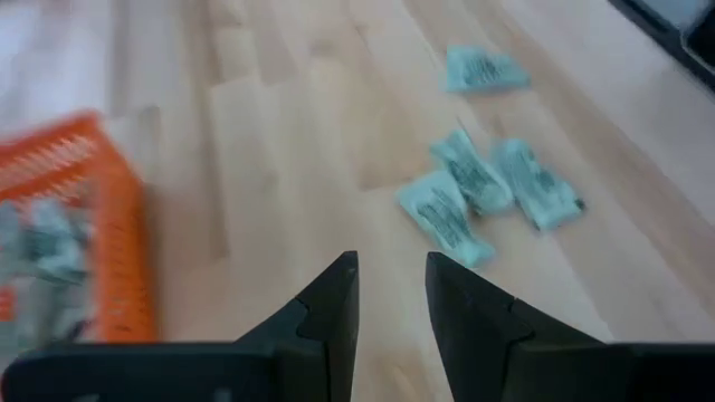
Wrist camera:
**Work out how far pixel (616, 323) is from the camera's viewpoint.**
Along the camera's viewing axis, pixel (616, 323) is 172 millimeters out.

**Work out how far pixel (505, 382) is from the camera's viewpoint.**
Along the camera's viewing axis, pixel (505, 382) is 60 millimeters out.

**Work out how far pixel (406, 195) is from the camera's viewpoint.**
Along the camera's viewing axis, pixel (406, 195) is 216 millimeters out.

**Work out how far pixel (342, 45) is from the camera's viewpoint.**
Along the camera's viewing axis, pixel (342, 45) is 293 millimeters out.

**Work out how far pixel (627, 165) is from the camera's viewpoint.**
Along the camera's viewing axis, pixel (627, 165) is 210 millimeters out.

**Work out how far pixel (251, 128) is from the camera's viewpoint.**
Along the camera's viewing axis, pixel (251, 128) is 263 millimeters out.

